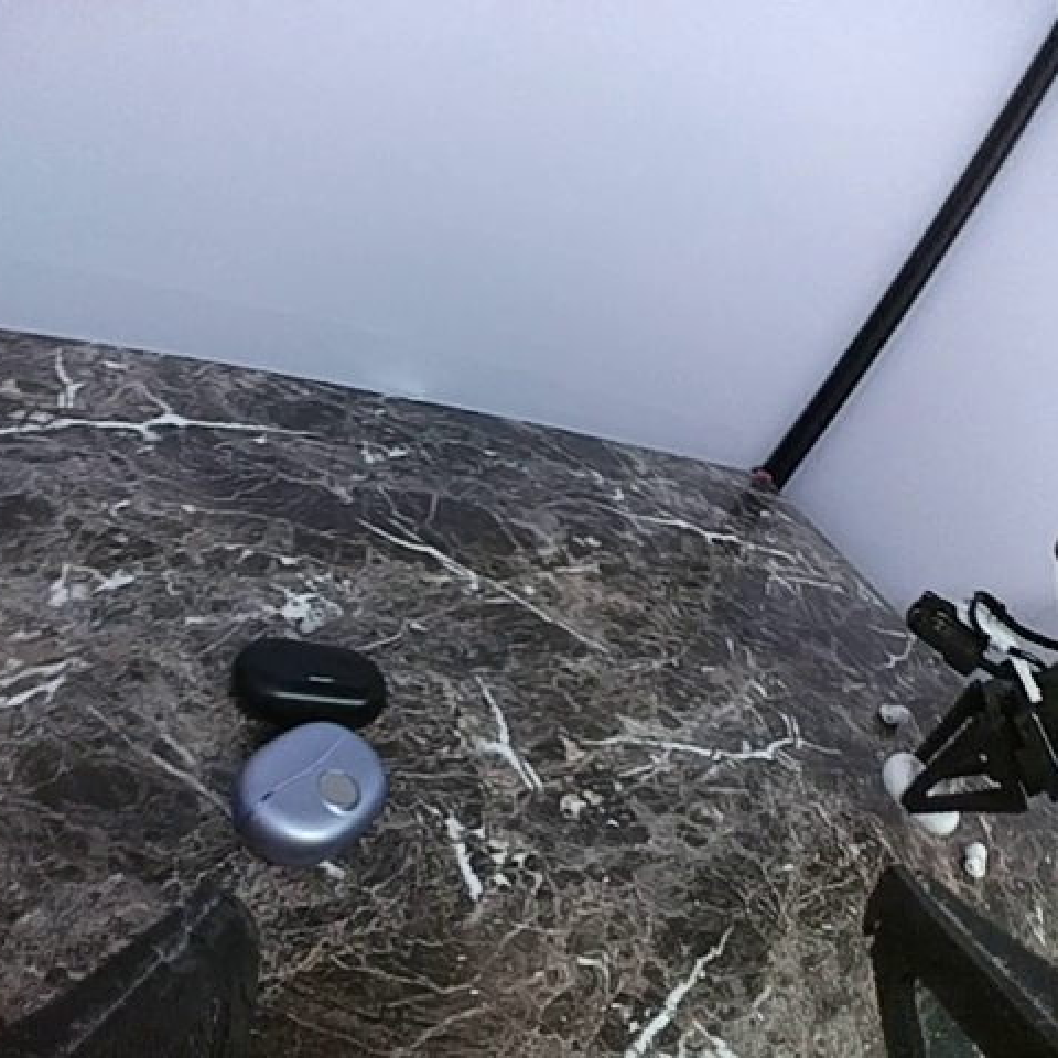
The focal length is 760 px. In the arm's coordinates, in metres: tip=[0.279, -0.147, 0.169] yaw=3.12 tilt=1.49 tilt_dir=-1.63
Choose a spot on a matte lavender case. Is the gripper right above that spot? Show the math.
Matte lavender case: at (309, 794)
Going straight down, the gripper lands: below the image
Gap right in the image ≈ -0.026 m
Gap up in the image ≈ 0.113 m
Image right, in the arm's axes = (cos(yaw), sin(yaw)) = (cos(3.12), sin(3.12)) = (-1.000, 0.022)
Image up, in the arm's axes = (-sin(yaw), cos(yaw)) = (-0.022, -1.000)
Move = gap right * image right + gap up * image up = -0.026 * (-1.000, 0.022) + 0.113 * (-0.022, -1.000) = (0.024, -0.114) m
Target = tip + move = (0.279, -0.147) + (0.024, -0.114) = (0.303, -0.261) m
Distance to move = sqrt(0.024^2 + (-0.114)^2) = 0.116 m
Lined up (within 0.02 m)? 0.116 >= 0.02, so no
